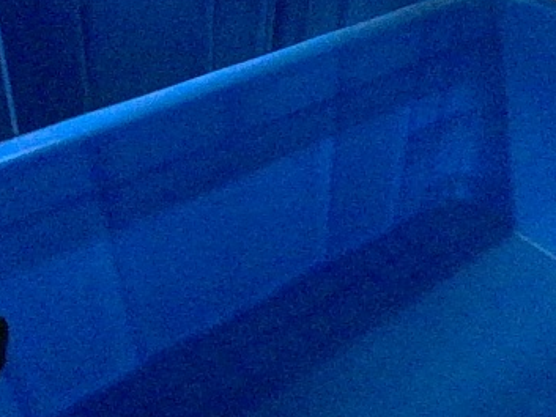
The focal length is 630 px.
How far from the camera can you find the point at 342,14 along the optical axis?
2.399 feet

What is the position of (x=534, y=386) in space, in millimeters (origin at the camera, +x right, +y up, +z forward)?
(142, -99, 344)

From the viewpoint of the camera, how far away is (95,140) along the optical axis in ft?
0.852

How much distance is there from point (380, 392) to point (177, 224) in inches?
5.76

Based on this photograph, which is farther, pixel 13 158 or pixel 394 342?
pixel 394 342

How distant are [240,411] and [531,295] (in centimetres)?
18.6

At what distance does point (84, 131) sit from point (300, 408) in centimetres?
18.0

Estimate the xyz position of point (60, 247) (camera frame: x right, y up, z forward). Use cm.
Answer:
(-9.2, -1.7, 26.8)

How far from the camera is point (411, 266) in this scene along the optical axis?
0.397m

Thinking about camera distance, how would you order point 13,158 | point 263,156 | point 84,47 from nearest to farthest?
point 13,158 < point 263,156 < point 84,47

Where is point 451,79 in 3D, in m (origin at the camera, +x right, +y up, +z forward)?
(0.111, 0.082, 0.407)

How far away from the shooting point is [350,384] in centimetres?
34.7

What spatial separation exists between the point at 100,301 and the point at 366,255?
182 millimetres

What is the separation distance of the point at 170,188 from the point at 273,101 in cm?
6.7

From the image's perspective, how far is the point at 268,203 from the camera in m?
0.350

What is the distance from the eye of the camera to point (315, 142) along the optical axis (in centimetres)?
35.4

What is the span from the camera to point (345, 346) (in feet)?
1.187

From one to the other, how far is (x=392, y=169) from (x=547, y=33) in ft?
0.413

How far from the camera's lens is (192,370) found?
35.8 centimetres

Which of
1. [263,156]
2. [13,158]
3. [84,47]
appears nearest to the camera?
[13,158]

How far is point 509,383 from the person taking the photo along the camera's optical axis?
34.8cm

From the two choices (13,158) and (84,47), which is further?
(84,47)

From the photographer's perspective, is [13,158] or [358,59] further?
[358,59]
